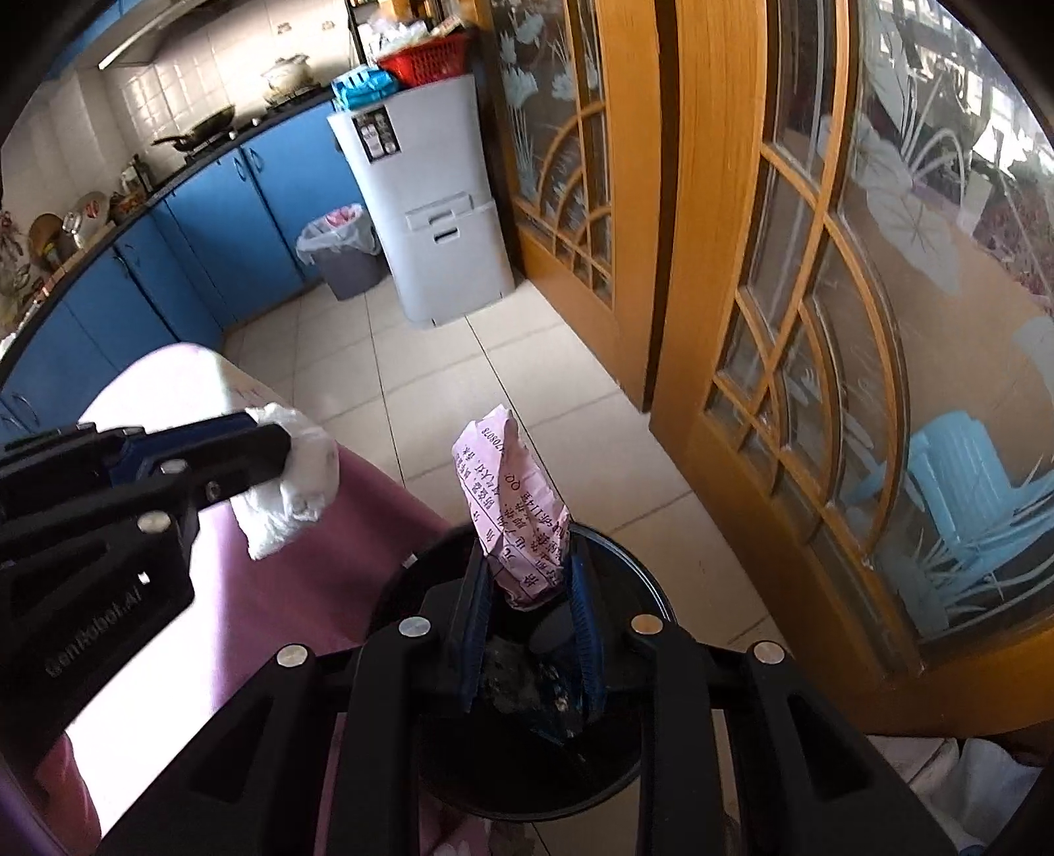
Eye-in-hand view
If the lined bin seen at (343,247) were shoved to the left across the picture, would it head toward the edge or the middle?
the edge
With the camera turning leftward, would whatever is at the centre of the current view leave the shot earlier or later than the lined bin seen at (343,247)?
earlier
